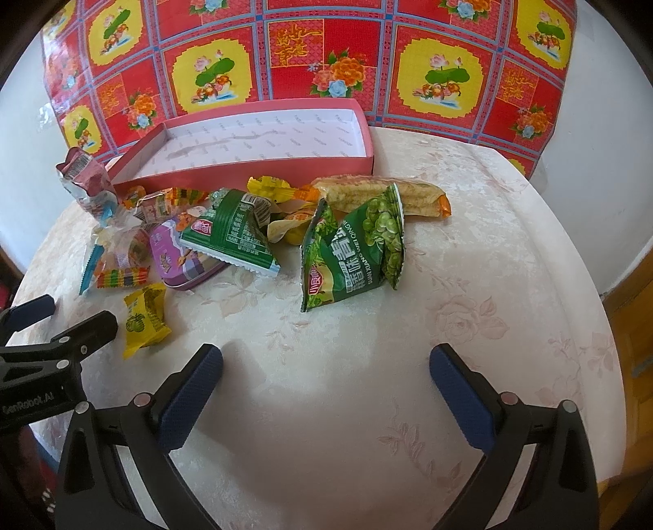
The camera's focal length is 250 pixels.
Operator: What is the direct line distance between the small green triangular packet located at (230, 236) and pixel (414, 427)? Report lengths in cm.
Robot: 12.6
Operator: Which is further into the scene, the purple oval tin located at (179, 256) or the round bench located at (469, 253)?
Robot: round bench
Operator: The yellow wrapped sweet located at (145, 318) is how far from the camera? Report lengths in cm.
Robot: 10.2
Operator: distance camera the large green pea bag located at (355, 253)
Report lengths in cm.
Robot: 11.4
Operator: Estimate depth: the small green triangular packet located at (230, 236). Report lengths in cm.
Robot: 11.8
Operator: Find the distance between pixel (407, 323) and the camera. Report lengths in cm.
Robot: 12.3
